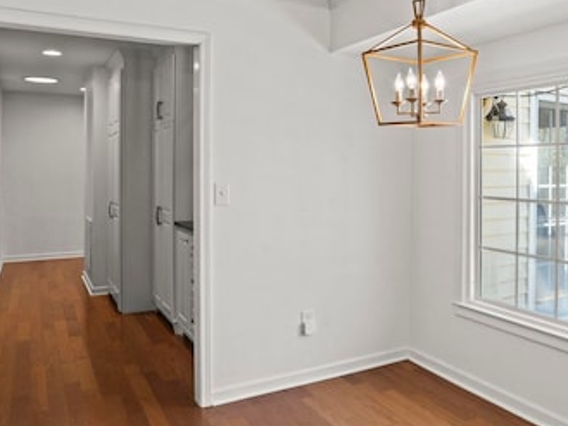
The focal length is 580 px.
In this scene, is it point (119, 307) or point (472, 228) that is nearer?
point (472, 228)

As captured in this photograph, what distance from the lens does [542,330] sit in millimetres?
3027

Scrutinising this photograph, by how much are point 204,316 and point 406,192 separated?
160 cm

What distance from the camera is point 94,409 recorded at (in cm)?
361

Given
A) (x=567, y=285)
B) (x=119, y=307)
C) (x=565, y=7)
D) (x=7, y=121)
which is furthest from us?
(x=7, y=121)

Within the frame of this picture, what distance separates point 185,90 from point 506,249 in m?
2.78

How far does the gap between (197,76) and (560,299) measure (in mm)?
2414

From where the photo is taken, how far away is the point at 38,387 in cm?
399

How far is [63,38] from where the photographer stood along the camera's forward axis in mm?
5258

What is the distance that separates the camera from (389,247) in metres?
4.05

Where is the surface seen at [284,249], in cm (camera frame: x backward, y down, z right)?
(-372, 22, 1)

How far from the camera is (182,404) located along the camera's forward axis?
3611mm

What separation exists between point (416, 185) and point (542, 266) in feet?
3.67

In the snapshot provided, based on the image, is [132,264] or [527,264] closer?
[527,264]

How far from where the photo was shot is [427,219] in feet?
13.0

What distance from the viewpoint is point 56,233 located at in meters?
9.15

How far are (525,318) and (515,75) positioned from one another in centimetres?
140

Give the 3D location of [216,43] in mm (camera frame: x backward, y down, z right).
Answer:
(-3435, -994, -384)

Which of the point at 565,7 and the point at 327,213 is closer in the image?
the point at 565,7

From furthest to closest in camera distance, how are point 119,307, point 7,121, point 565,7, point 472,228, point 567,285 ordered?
1. point 7,121
2. point 119,307
3. point 472,228
4. point 567,285
5. point 565,7

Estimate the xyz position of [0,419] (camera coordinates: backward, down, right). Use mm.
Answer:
(-3522, 1107, -1503)

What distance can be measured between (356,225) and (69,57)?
12.5 feet

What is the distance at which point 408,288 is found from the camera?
4.16 meters
